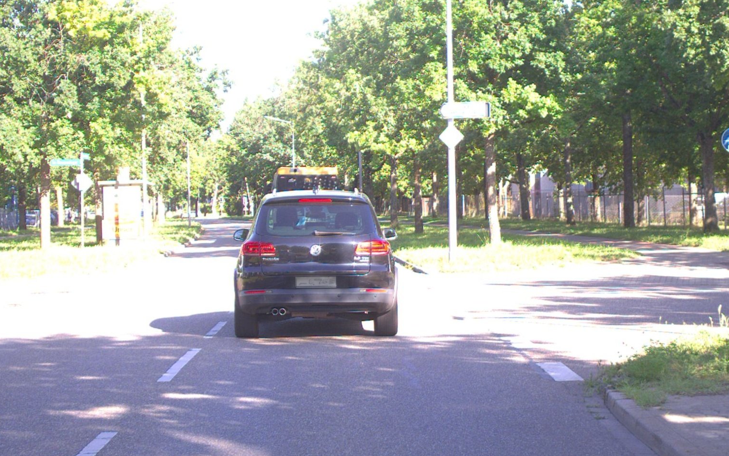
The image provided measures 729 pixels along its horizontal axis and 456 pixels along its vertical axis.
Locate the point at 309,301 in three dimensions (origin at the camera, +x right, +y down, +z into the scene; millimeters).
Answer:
(-583, 767, 17296)

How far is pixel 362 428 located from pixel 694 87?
137ft

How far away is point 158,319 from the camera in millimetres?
22591

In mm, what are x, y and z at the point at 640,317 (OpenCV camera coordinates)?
(3557, 1141, 21108)

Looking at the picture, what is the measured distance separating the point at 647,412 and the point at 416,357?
16.0 feet

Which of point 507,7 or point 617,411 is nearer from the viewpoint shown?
point 617,411

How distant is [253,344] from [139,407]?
532 cm

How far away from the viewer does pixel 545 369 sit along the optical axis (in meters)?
14.9

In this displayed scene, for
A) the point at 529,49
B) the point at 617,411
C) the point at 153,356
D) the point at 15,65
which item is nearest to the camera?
the point at 617,411

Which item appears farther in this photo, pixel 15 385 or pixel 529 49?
pixel 529 49

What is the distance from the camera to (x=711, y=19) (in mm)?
38040

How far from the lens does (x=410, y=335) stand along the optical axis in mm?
18014

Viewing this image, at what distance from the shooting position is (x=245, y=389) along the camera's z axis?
44.5 feet

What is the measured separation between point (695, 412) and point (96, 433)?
4116 millimetres

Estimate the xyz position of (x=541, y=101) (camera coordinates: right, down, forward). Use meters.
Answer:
(4.55, -3.23, 42.25)

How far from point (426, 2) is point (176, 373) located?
2804 centimetres

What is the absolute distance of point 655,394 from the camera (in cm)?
1233

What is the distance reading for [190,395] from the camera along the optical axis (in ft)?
42.9

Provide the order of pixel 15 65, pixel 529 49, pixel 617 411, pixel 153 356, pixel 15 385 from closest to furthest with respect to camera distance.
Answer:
1. pixel 617 411
2. pixel 15 385
3. pixel 153 356
4. pixel 529 49
5. pixel 15 65

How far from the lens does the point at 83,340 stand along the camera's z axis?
63.5 feet

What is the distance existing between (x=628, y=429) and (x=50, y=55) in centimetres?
3833

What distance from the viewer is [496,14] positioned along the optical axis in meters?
41.1

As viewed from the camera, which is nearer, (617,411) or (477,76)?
(617,411)
